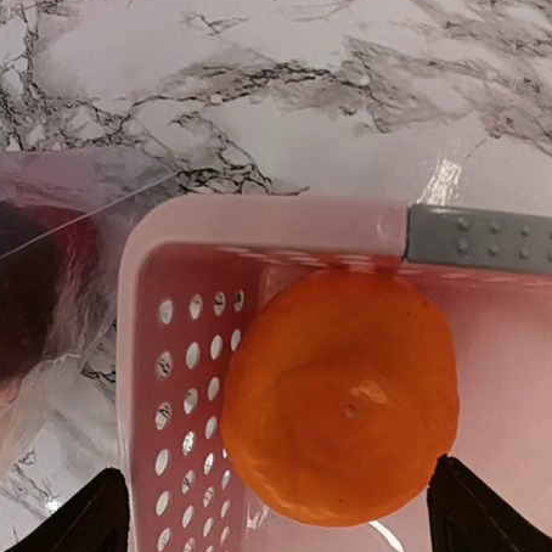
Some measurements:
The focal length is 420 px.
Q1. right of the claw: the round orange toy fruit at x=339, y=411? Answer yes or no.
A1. Yes

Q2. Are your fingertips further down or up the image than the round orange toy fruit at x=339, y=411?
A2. Down

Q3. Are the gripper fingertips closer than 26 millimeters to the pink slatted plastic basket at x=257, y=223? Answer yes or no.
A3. No

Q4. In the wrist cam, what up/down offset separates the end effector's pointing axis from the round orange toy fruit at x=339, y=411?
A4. 8 millimeters up

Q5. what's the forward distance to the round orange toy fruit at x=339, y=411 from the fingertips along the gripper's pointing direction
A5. Roughly 21 millimeters

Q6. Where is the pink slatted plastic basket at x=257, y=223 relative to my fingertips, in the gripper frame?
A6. 4 millimeters left, 60 millimeters up, 21 millimeters forward

